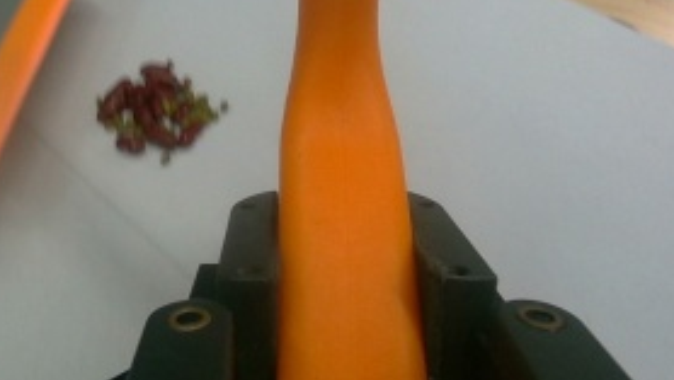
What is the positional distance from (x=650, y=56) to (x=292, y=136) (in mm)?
296

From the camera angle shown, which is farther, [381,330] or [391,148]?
[391,148]

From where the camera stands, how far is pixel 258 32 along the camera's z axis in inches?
11.70

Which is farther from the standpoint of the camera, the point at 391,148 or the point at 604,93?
the point at 604,93

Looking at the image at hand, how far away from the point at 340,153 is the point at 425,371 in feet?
0.138

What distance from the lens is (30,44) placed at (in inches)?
8.36

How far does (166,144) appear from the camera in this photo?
0.781 feet

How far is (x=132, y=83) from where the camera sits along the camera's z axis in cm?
25.5

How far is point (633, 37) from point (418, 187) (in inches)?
7.42

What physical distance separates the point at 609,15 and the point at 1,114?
1.240ft

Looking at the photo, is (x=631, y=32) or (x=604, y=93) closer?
(x=604, y=93)

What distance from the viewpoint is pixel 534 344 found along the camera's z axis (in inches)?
2.70

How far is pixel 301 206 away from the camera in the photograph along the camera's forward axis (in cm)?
9.3

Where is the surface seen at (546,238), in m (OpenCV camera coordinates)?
(0.090, 0.021, 0.236)

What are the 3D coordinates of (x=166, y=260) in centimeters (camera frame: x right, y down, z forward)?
(-6.9, 2.8, 20.4)

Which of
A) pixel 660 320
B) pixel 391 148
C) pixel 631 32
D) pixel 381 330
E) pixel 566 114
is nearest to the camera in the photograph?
pixel 381 330

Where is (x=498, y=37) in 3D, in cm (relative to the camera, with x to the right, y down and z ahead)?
(9.3, -8.9, 32.0)

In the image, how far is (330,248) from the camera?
0.290 feet

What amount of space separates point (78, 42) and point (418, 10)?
7.77 inches

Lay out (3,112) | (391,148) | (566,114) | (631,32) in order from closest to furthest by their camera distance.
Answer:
1. (391,148)
2. (3,112)
3. (566,114)
4. (631,32)

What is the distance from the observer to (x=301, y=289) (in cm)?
8.4

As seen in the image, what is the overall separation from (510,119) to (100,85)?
0.208m

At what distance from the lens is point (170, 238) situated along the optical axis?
21.1 cm
